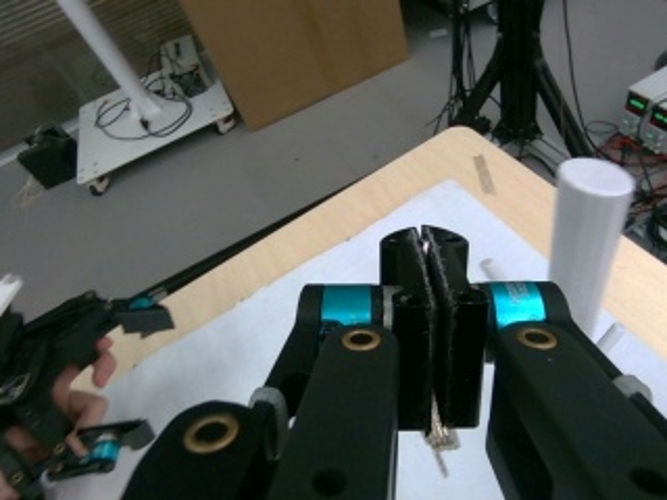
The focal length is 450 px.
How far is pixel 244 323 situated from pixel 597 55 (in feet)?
5.797

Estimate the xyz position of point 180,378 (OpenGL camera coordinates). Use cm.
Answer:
(-14.7, -12.4, -45.2)

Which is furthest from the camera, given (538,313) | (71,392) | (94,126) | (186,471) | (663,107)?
(94,126)

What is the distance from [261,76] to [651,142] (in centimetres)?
134.1

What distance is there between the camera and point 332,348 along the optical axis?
6.8 cm

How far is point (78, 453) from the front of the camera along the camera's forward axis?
29.3 cm

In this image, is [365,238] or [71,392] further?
[365,238]

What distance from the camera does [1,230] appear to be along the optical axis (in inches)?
78.60

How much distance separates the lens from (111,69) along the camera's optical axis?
6.102 ft

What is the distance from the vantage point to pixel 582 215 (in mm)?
123

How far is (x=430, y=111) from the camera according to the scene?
65.59 inches

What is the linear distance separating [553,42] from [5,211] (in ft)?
7.925

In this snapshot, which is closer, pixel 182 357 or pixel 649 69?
pixel 182 357

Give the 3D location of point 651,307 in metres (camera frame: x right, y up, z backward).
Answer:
(0.271, -0.049, -0.362)

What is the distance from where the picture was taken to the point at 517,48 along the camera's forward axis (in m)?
1.182

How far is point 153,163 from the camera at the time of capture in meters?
1.981

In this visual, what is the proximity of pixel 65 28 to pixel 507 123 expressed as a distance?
1.942 meters

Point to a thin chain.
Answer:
(438, 440)
